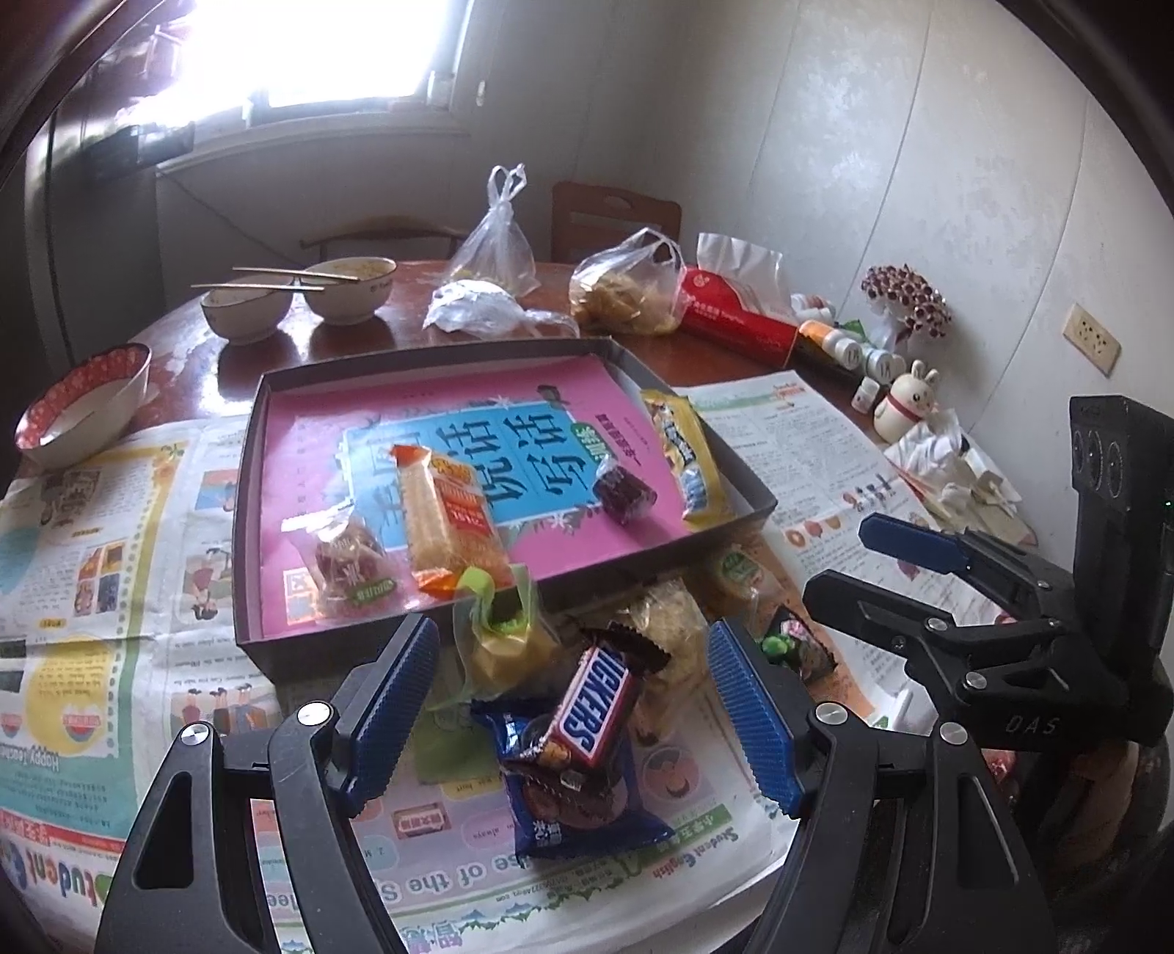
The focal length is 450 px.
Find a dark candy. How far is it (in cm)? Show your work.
Location: (624, 492)
Endpoints: (595, 473), (647, 514)
Apparent size = √((647 - 595)² + (514 - 473)²) = 66 px
Actual size ≈ 3.8 cm
Distance = focal length × actual size / apparent size = 450 × 3.8 / 66 = 25.9 cm
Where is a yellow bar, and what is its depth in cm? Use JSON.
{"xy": [687, 459], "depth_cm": 28.3}
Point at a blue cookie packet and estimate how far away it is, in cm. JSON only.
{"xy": [580, 797], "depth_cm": 13.6}
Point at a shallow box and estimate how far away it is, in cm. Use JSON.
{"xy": [254, 470], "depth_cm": 22.1}
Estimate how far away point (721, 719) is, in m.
0.200
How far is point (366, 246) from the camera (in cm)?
102.9
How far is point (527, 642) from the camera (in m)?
0.165
